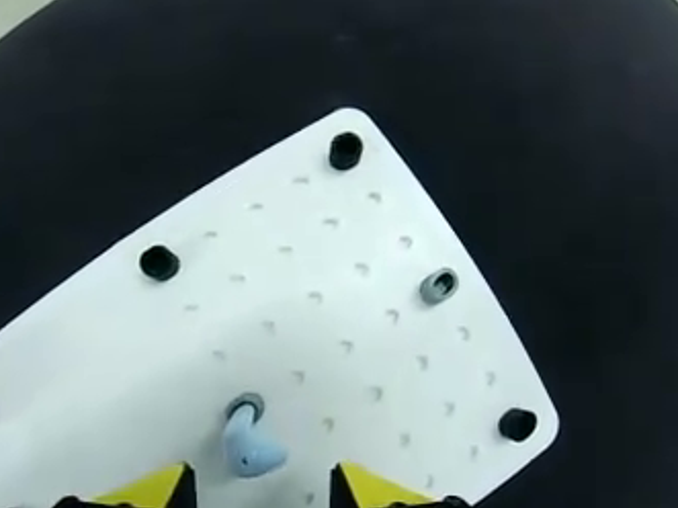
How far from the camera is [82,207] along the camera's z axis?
160mm

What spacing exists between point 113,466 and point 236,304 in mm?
78

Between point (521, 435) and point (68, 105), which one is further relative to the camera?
point (68, 105)

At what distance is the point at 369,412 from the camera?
146 mm

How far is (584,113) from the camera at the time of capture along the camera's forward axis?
0.195m

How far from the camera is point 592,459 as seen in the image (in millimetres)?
151

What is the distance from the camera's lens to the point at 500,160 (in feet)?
0.593

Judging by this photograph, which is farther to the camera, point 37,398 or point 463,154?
point 463,154

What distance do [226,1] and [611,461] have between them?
0.951 feet

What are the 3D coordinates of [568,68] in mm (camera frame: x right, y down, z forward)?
(130, -107, 203)

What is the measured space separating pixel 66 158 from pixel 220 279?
9.7 cm

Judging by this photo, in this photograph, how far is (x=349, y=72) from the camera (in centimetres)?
18.6

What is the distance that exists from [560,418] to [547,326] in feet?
0.127

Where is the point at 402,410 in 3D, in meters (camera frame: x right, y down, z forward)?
(0.024, 0.055, 0.147)

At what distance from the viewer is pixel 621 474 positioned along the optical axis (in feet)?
0.492

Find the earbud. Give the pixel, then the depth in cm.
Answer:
(248,443), 11.8 cm

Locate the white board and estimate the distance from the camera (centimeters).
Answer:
[332, 244], 16.1 centimeters

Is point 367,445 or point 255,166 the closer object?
point 367,445

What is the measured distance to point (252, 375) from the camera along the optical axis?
0.477 ft
